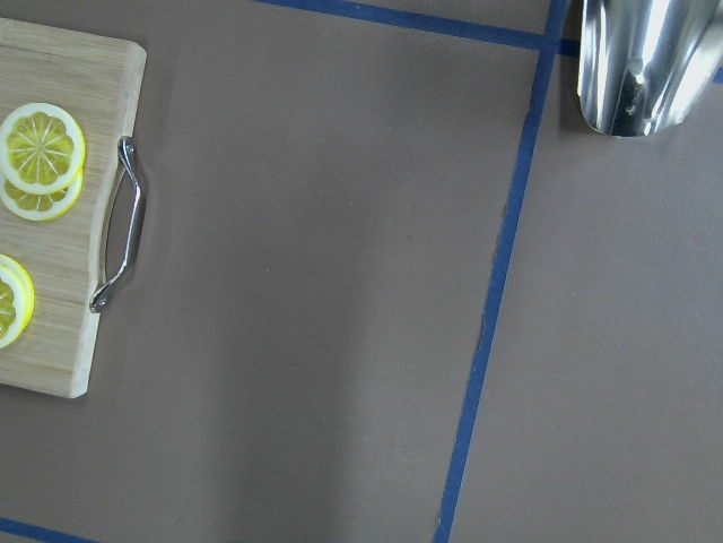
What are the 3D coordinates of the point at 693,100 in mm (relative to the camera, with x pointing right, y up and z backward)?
(205, 105, -322)

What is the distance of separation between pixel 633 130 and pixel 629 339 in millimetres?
134

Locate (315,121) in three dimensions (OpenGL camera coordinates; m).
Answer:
(-0.031, 0.099, -0.348)

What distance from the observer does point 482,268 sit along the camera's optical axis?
1.131ft

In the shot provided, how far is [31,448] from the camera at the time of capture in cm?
36.9

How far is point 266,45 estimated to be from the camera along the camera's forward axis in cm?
34.9

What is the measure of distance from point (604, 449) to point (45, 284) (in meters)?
0.387

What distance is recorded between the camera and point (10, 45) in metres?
0.344

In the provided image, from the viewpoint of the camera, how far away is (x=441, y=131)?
1.126 feet

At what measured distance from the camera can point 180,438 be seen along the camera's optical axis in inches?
14.26

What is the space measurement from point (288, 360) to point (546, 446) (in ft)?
0.593

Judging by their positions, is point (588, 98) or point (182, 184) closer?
point (588, 98)

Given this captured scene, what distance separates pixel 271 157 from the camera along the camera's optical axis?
0.351 metres

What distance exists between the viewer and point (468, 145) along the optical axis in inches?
13.48

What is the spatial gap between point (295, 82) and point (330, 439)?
0.242m

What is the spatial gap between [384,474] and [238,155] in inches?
9.33

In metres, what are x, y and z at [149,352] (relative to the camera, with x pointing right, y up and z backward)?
(-0.147, -0.057, -0.361)

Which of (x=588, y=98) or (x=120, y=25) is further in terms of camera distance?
(x=120, y=25)

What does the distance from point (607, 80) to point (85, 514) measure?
0.456 meters

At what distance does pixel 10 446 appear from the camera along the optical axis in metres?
0.370
